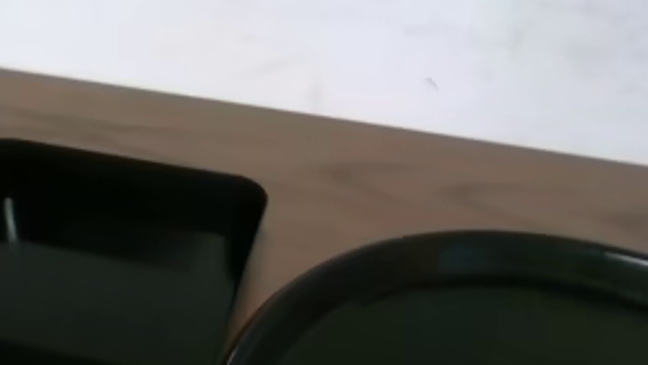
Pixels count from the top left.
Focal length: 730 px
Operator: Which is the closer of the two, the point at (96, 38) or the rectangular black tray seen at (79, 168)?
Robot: The rectangular black tray seen at (79, 168), it seems.
